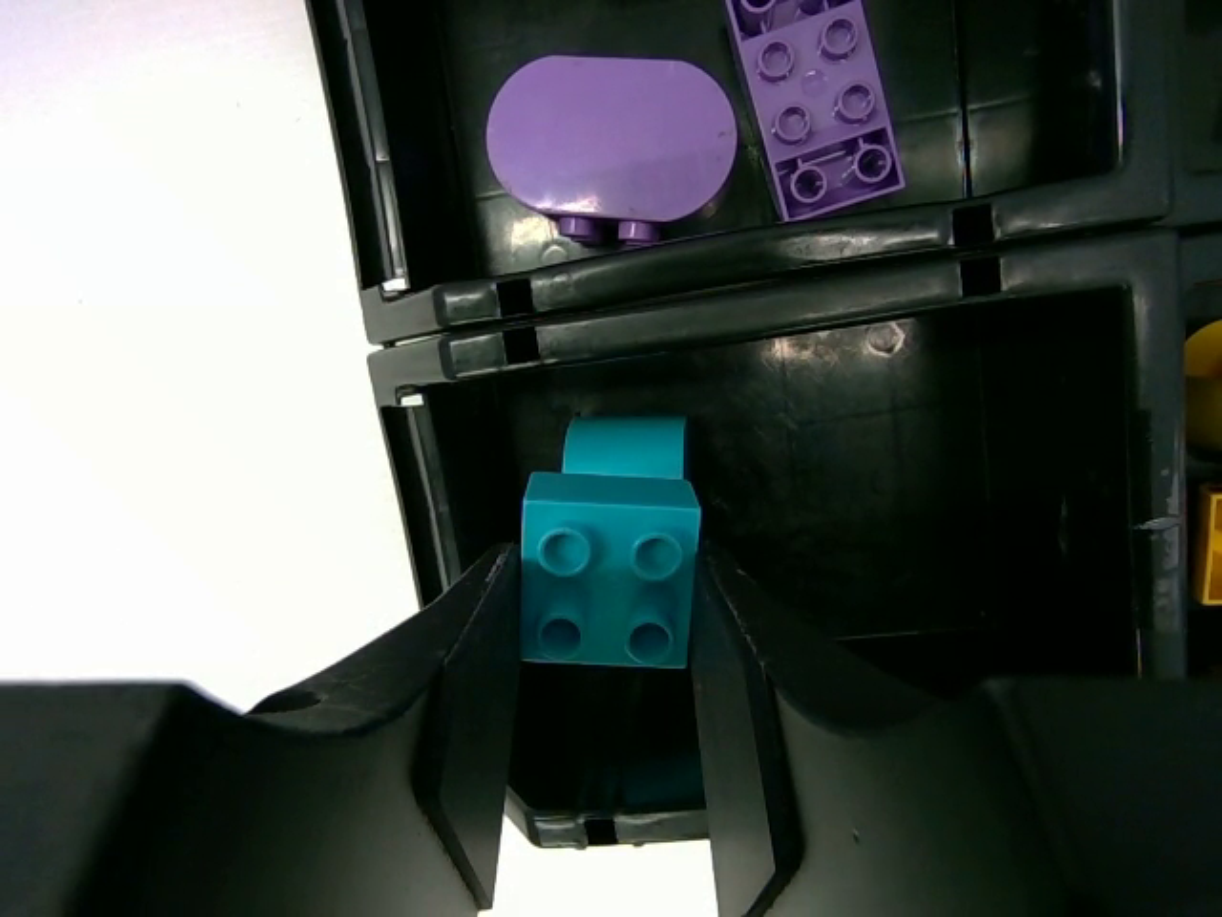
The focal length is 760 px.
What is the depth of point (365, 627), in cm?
25.5
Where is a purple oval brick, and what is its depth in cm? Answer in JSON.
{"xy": [611, 138], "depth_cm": 18.5}
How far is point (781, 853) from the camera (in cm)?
6.6
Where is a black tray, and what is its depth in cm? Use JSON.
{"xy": [764, 316], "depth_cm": 14.6}
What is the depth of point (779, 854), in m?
0.07
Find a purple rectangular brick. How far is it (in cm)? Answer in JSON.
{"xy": [821, 96], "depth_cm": 18.7}
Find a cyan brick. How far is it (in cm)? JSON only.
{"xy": [608, 570], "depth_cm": 13.7}
